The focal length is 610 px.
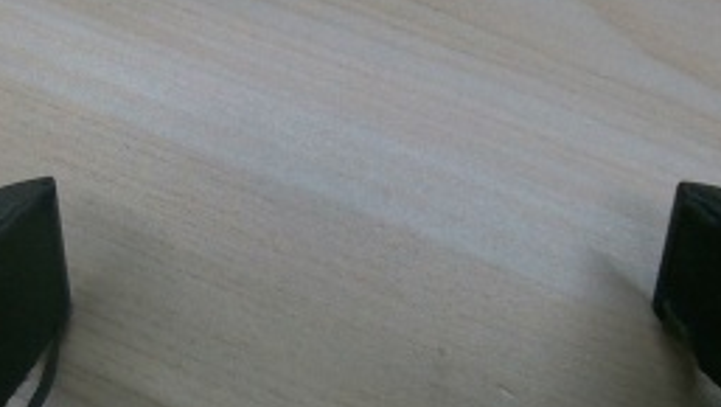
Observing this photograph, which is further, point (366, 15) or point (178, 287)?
point (366, 15)

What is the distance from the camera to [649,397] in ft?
0.322

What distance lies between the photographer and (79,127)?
4.24 inches

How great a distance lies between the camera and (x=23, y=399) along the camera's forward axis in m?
0.089

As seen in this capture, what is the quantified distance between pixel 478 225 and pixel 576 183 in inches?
0.79

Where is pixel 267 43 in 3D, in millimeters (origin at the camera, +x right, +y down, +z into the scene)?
(-18, -32, 118)

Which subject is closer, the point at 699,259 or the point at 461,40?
the point at 699,259

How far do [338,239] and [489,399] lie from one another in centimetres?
3.4

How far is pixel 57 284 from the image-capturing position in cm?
7.8

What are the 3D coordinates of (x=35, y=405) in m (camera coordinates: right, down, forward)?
(-0.049, 0.030, 0.089)

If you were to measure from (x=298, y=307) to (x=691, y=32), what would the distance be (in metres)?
0.097

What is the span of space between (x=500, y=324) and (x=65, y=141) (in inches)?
3.22

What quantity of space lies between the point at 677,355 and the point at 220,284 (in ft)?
0.238

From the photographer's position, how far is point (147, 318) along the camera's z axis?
0.314 ft

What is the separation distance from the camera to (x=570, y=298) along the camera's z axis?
0.103m

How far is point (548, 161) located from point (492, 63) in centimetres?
2.3

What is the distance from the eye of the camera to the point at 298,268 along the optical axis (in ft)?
0.332

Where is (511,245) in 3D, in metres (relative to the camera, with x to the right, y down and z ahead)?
(0.025, 0.007, 0.106)

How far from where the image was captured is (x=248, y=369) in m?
0.094

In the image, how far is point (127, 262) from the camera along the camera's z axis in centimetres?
9.9

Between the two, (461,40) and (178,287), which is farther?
(461,40)
